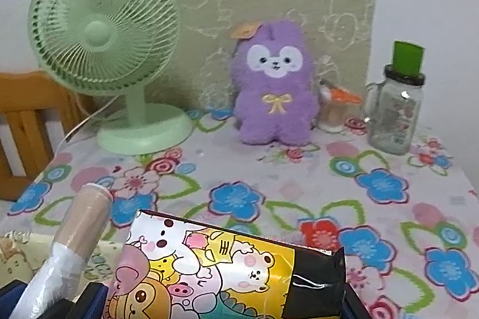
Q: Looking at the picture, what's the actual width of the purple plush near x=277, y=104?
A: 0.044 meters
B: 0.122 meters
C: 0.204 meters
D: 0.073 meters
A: B: 0.122 meters
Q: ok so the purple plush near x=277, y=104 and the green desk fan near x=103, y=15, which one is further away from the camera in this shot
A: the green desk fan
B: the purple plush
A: B: the purple plush
